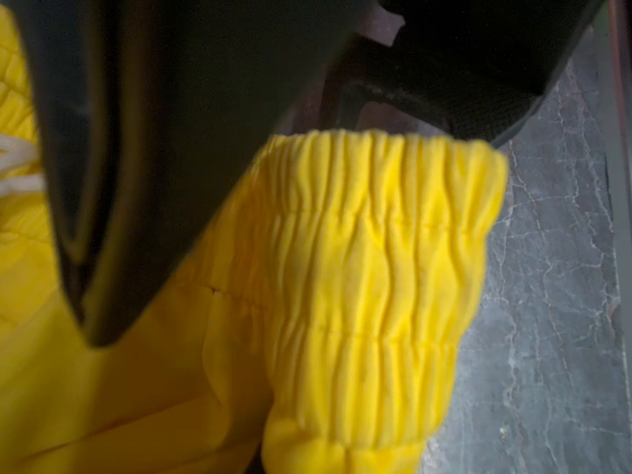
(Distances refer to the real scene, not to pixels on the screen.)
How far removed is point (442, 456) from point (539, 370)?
5.1 centimetres

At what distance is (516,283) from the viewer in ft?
0.37

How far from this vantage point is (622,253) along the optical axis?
0.12 m

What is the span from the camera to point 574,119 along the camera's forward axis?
0.428 feet

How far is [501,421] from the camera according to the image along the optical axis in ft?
0.34

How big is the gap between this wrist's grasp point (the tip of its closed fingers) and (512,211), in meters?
0.11

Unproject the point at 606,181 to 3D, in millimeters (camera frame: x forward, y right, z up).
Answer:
(123, 140, 25)

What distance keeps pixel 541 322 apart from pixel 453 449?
0.06m

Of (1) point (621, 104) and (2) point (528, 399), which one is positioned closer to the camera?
(2) point (528, 399)

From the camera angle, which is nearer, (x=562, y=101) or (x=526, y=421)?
(x=526, y=421)

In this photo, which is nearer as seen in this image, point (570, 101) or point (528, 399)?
point (528, 399)

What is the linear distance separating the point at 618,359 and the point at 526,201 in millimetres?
70

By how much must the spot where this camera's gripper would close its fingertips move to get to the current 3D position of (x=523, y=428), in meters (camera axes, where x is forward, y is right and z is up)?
(0.007, 0.079, -0.020)

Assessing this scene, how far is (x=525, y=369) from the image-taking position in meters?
0.11

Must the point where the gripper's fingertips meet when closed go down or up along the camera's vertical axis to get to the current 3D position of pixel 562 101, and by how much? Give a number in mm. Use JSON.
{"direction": "up", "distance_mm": 116}

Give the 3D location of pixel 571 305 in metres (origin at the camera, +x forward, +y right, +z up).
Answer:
(0.111, 0.110, -0.027)

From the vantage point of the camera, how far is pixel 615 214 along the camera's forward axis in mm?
119

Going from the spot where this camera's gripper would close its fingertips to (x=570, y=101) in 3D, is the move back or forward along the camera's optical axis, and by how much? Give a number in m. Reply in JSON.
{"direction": "forward", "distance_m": 0.038}

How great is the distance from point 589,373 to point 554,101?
0.398 ft

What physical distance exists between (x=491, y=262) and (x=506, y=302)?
0.02m

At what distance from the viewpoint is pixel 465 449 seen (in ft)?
0.33

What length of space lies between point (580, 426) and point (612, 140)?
12.5cm

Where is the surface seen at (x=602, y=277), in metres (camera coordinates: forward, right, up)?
(0.113, 0.126, -0.017)

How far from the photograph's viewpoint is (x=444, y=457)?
0.329 ft

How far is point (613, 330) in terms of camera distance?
4.26 inches
